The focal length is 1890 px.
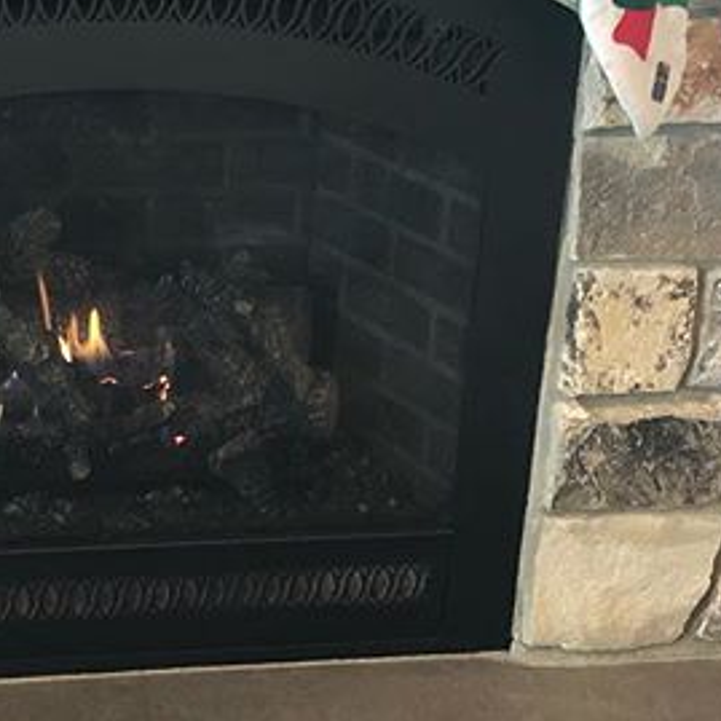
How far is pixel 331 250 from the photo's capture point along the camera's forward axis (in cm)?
200

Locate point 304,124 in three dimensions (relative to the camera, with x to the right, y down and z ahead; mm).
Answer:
(-57, -238, 1918)

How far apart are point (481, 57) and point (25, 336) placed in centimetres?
54

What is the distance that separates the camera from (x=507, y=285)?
1949mm

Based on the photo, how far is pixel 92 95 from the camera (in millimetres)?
1840

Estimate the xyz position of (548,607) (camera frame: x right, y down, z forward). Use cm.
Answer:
(20, 27, 204)

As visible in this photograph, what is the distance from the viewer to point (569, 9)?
73.0 inches

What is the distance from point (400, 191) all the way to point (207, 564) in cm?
44

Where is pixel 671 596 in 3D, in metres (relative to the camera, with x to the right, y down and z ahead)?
(0.33, 0.26, 2.07)

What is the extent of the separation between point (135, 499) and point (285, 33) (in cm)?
53

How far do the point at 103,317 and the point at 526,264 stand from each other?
1.44 feet

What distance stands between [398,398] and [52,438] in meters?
0.37

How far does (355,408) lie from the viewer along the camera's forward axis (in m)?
2.07

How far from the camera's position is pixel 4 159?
1.86 meters

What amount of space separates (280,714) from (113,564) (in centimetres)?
23

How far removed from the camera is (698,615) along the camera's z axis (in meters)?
2.09

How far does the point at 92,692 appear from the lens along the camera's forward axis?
6.38ft

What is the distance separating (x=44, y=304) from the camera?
1936 mm
